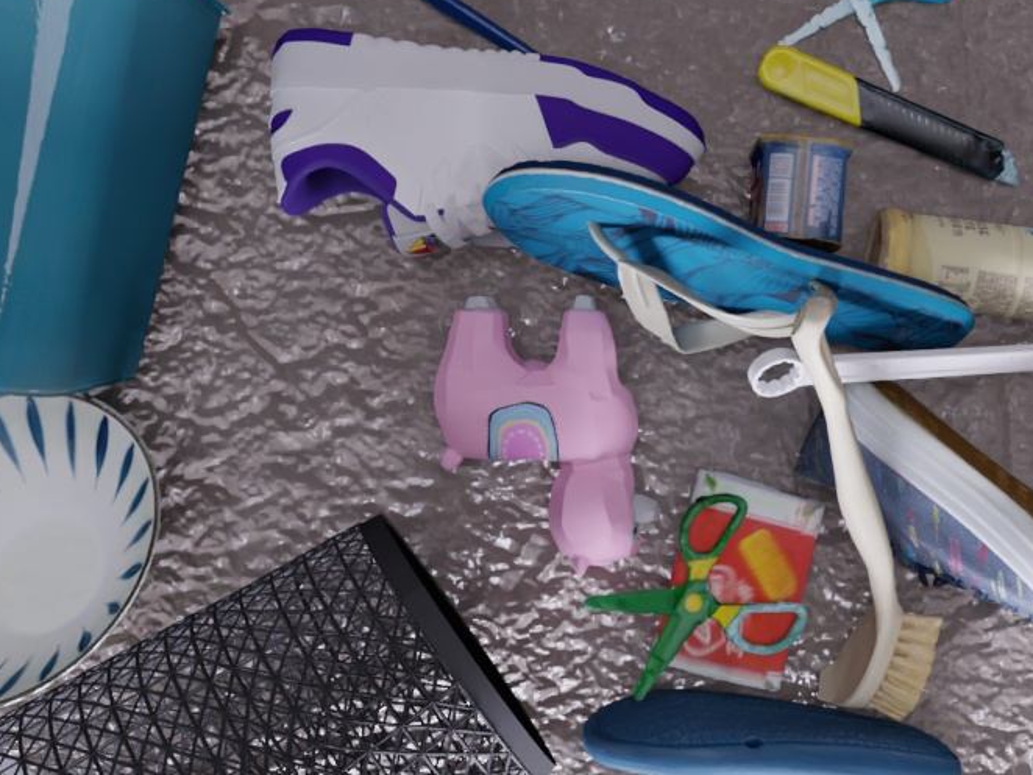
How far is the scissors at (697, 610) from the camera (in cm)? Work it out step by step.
Edges: (584, 604), (805, 604)
Physical size across the view ≈ 12.3 cm
Apparent size = 805 - 584 = 221 px
Focal length ≈ 1430 px
Depth = focal length * physical size / apparent size = 1430 * 12.3 / 221 = 79.6 cm
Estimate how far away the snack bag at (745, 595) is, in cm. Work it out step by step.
Edges: (757, 482), (720, 680)
Physical size across the view ≈ 11.6 cm
Apparent size = sqrt((757 - 720)^2 + (680 - 482)^2) = 201 px
Depth = focal length * physical size / apparent size = 1430 * 11.6 / 201 = 82.5 cm
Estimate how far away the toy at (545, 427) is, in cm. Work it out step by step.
Edges: (577, 296), (577, 573)
Physical size across the view ≈ 15.7 cm
Apparent size = 573 - 296 = 277 px
Depth = focal length * physical size / apparent size = 1430 * 15.7 / 277 = 81.1 cm
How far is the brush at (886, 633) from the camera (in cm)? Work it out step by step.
Edges: (824, 286), (856, 709)
Physical size across the view ≈ 23.0 cm
Apparent size = sqrt((856 - 824)^2 + (709 - 286)^2) = 424 px
Depth = focal length * physical size / apparent size = 1430 * 23.0 / 424 = 77.6 cm
